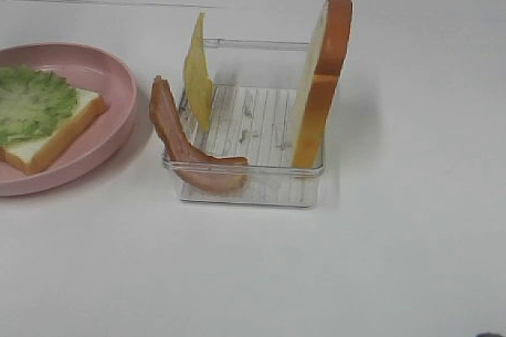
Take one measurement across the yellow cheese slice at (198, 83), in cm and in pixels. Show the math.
Real span ≈ 8.7 cm
Endpoints: (192, 35), (204, 130)
Apparent span = √((204 − 192)² + (130 − 35)²) = 96 px
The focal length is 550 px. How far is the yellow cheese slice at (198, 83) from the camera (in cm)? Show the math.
Distance from the camera = focal length × real span ÷ apparent span = 550 × 8.7 ÷ 96 = 49.8 cm
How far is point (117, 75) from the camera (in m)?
0.567
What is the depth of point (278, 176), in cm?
45.8
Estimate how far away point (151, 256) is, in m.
0.445
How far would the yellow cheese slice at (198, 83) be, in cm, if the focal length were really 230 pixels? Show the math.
Distance from the camera = focal length × real span ÷ apparent span = 230 × 8.7 ÷ 96 = 20.8 cm
